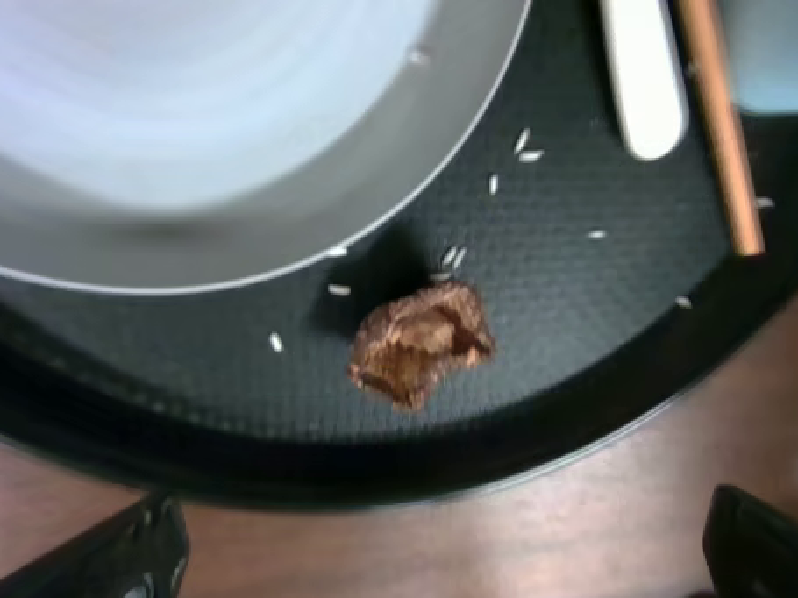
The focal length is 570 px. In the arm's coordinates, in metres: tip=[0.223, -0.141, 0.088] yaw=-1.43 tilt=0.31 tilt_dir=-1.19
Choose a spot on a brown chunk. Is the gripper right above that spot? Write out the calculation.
Brown chunk: pixel (423, 339)
Spot straight below the gripper: (363, 326)
Error right in the image: about 0.017 m
Error up in the image: about -0.003 m
Image right, in the arm's axes = (cos(yaw), sin(yaw)) = (cos(-1.43), sin(-1.43)) = (0.140, -0.990)
Image up, in the arm's axes = (-sin(yaw), cos(yaw)) = (0.990, 0.140)
Move = error right * image right + error up * image up = 0.017 * (0.140, -0.990) + (-0.003) * (0.990, 0.140) = (-0.001, -0.017) m
Target = tip + move = (0.223, -0.141) + (-0.001, -0.017) = (0.222, -0.158) m
Distance to move = sqrt((-0.001)^2 + (-0.017)^2) = 0.017 m
Lined up (within 0.02 m)? 0.017 < 0.02, so yes
